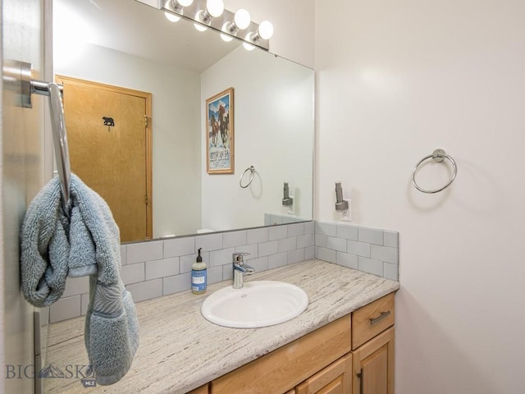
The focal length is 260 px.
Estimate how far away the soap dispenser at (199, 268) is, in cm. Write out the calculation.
Edge pixels: (199, 247), (199, 294)
True size ~ 19.4 cm
Size in the image = 294 - 247 = 47 px
Depth = focal length * true size / size in the image = 260 * 19.4 / 47 = 107.3 cm
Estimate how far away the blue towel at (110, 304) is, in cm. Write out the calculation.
Edge pixels: (54, 176), (98, 384)
True size ~ 30.0 cm
Size in the image = sqrt((98 - 54)**2 + (384 - 176)**2) = 213 px
Depth = focal length * true size / size in the image = 260 * 30.0 / 213 = 36.6 cm
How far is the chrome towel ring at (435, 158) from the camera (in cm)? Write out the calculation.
Edge pixels: (417, 190), (451, 156)
True size ~ 20.3 cm
Size in the image = sqrt((451 - 417)**2 + (190 - 156)**2) = 48 px
Depth = focal length * true size / size in the image = 260 * 20.3 / 48 = 110.0 cm
